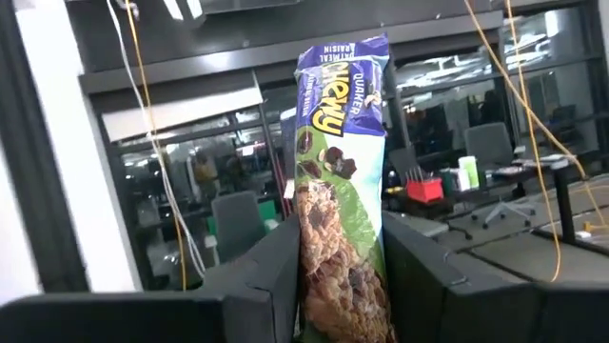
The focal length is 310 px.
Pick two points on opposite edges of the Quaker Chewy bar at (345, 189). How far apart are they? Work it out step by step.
Real size ≈ 2.5 cm
Opposite edges: (296, 191), (378, 189)
Size in pixels = √((378 − 296)² + (191 − 189)²) = 82 px
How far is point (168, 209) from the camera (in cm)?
315.5
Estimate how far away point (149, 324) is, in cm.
3.6
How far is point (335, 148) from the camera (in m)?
0.098
